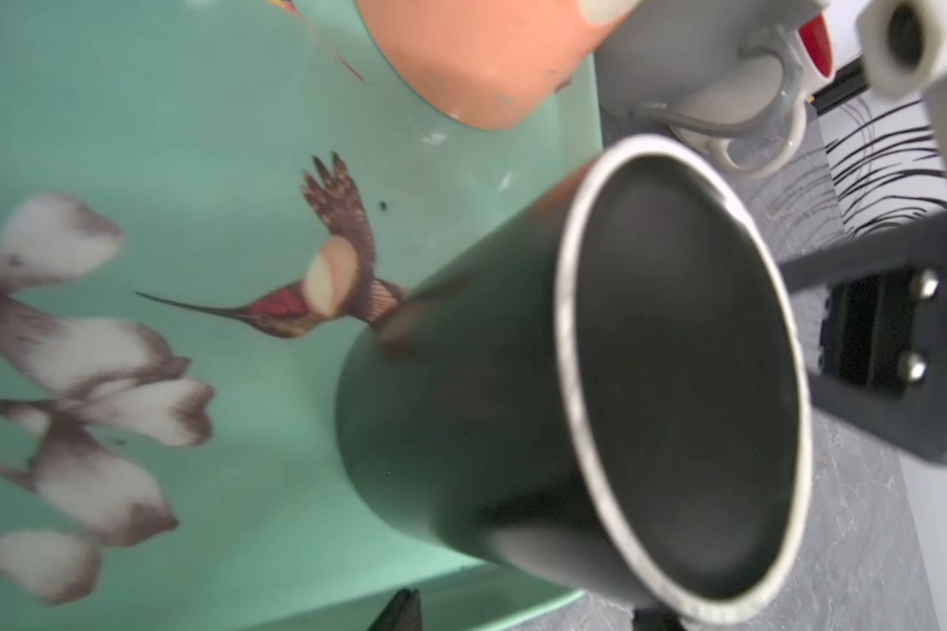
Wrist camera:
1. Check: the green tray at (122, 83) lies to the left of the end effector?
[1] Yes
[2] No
[1] Yes
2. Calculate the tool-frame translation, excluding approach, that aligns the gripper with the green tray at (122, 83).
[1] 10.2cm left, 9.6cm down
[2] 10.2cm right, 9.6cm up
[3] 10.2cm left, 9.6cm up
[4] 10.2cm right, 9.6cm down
[3] 10.2cm left, 9.6cm up
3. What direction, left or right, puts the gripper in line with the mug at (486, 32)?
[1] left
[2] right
[1] left
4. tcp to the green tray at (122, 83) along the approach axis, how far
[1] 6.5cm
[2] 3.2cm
[1] 6.5cm
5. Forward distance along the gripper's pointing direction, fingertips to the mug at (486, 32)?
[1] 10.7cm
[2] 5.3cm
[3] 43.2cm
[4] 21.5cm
[1] 10.7cm
